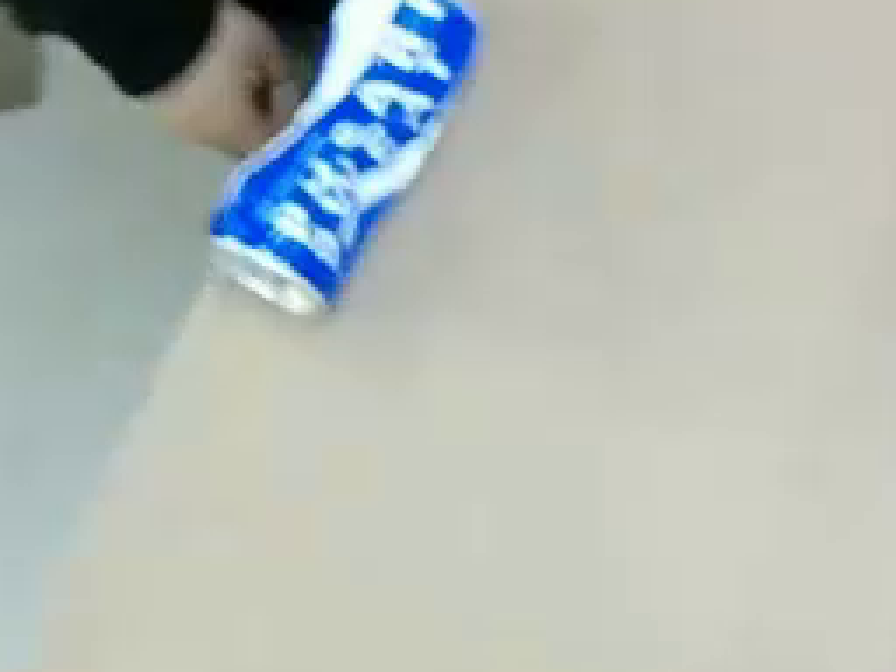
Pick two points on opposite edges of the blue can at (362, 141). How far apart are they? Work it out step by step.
Actual size ≈ 5.0 cm
Edge pixels: (303, 105), (417, 174)
Size in the image = √((417 − 303)² + (174 − 105)²) = 133 px
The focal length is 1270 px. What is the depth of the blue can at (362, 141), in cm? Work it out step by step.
Distance = focal length × actual size ÷ size in the image = 1270 × 5.0 ÷ 133 = 47.7 cm
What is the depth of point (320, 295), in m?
0.449
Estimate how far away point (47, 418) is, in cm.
151.2
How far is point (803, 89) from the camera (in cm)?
44.4
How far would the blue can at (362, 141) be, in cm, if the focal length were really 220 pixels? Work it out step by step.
Distance = focal length × actual size ÷ size in the image = 220 × 5.0 ÷ 133 = 8.3 cm
